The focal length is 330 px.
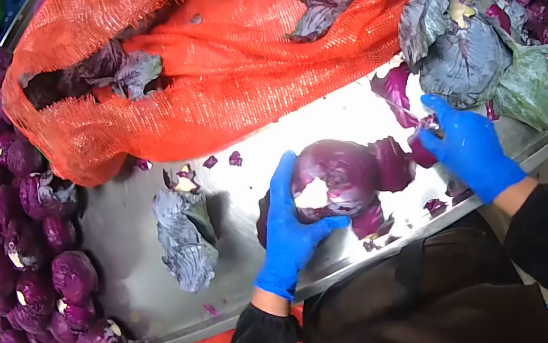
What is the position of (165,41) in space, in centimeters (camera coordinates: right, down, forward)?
(-21.7, -23.8, 56.5)

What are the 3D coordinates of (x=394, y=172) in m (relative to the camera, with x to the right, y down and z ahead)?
(0.178, 0.003, 0.462)

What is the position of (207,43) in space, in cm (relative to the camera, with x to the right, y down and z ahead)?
(-12.9, -22.3, 55.0)

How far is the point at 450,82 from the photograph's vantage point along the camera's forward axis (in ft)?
1.368

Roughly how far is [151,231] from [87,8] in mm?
463

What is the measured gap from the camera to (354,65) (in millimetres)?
459

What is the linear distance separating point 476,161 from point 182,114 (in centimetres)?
44.0

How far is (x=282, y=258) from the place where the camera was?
1.351ft

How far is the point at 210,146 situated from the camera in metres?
0.542

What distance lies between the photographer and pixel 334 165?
1.313 feet

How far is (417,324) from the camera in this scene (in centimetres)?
25.1

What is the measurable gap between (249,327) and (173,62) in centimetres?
45.8

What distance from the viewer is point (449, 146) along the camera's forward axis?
349 millimetres

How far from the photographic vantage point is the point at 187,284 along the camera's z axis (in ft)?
1.909

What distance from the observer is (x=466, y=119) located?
1.116ft

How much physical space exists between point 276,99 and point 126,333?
789mm
